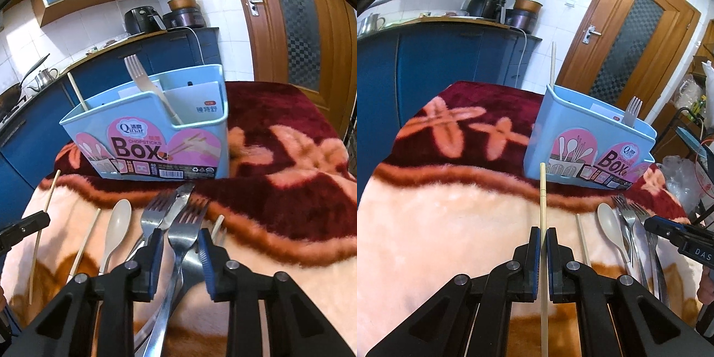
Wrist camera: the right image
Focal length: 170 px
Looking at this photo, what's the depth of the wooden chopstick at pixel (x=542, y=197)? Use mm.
Maybe 134 mm.
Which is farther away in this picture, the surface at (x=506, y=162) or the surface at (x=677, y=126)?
The surface at (x=677, y=126) is the farther one.
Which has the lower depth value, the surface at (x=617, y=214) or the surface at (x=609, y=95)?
That would be the surface at (x=617, y=214).
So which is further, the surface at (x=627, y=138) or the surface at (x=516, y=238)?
The surface at (x=627, y=138) is the farther one.
